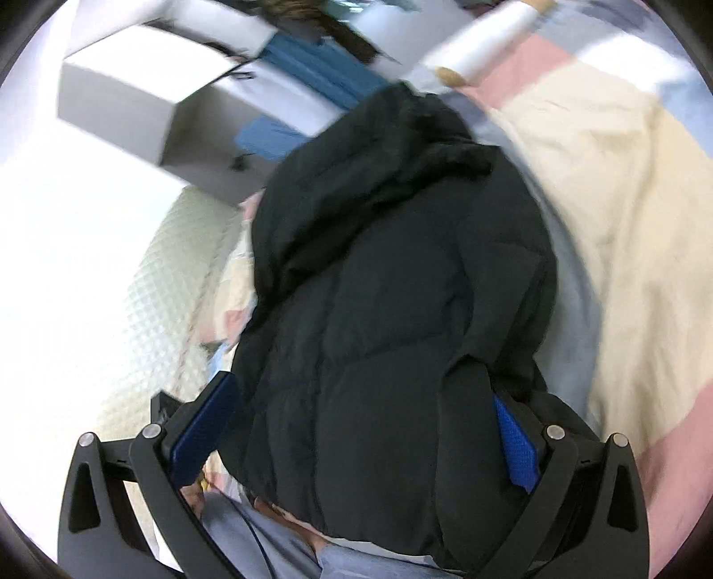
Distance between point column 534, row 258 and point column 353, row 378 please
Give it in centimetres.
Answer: 17 centimetres
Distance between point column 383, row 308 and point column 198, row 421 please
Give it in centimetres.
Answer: 19 centimetres
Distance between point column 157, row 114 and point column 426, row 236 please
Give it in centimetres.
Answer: 148 centimetres
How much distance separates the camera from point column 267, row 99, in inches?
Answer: 51 inches
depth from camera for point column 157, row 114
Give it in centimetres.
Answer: 88 centimetres
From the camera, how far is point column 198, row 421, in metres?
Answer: 0.07 metres
